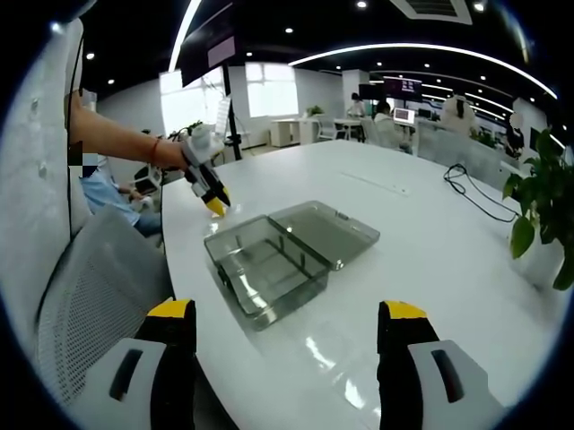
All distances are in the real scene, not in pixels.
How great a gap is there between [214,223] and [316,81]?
21.691 ft

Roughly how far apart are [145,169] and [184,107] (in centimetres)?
293.4

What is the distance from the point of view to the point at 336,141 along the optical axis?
1193 mm

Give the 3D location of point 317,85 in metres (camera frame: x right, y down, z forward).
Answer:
(1.001, -4.459, 5.132)

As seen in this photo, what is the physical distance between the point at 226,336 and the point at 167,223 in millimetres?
357

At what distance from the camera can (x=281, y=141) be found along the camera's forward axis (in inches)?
185.63

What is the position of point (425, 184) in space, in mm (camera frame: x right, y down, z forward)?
(466, -116, 512)

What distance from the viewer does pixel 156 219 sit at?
1.023 m

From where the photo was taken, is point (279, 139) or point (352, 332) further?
point (279, 139)

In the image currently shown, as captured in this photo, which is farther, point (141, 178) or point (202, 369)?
point (141, 178)

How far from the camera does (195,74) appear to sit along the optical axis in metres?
0.755

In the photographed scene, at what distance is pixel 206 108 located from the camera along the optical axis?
394.4 cm

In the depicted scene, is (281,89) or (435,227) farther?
(281,89)

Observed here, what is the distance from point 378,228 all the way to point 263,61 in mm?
5981

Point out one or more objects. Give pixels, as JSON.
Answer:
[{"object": "mesh chair", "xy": [94, 279]}]

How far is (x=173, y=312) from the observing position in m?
0.086

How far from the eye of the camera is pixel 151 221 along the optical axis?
0.996 meters

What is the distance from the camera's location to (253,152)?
14.369ft
